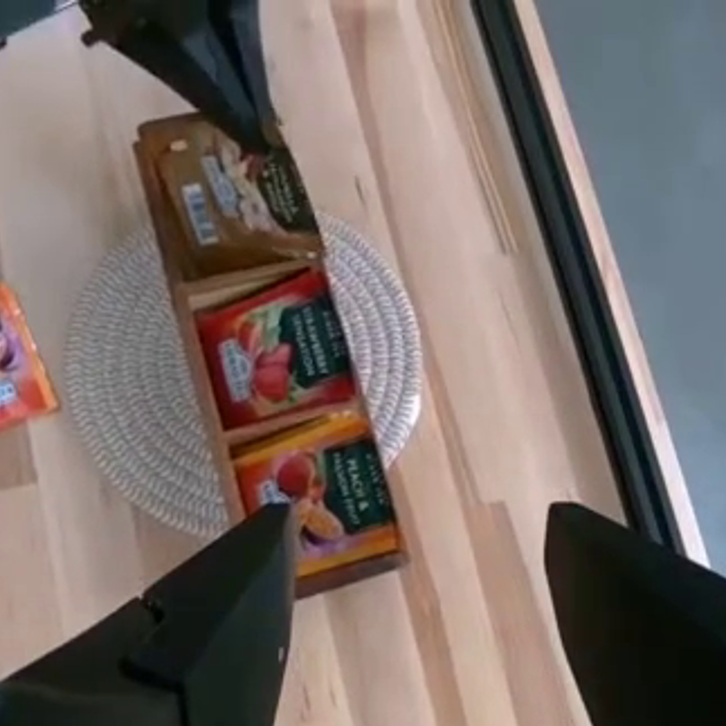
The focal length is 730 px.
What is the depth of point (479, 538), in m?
0.41
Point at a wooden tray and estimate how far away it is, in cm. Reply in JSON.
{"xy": [198, 291], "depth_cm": 36.4}
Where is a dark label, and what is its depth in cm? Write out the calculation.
Location: (358, 493)
Edges: (341, 445), (366, 529)
Span in pixels = √((366 - 341)² + (529 - 445)²) = 88 px
Actual span ≈ 4.1 cm
Depth = focal length · actual span / span in pixels = 730 · 4.1 / 88 = 34.0 cm
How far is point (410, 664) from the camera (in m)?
0.40
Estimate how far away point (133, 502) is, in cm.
38.4
